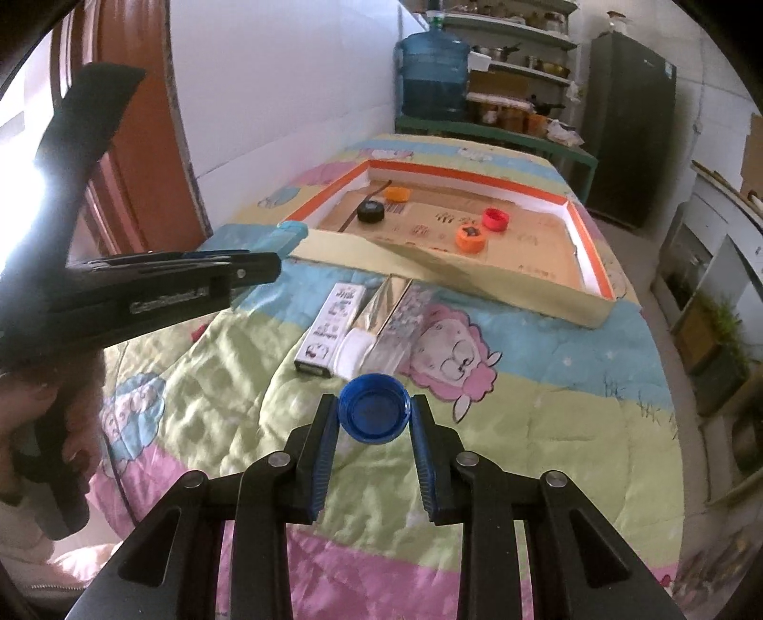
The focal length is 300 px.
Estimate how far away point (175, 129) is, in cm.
20.7
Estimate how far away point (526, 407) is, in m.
0.16
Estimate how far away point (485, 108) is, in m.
0.85
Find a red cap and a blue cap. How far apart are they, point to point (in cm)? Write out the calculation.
Red cap: at (494, 218), depth ≈ 30.1 cm
Blue cap: at (375, 403), depth ≈ 12.2 cm
Gap in the image plane ≈ 20.5 cm
Depth gap = 30.1 − 12.2 = 17.9 cm
Total distance = √(gap in the image plane² + depth gap²) = √(20.5² + 17.9²) = 27.2 cm
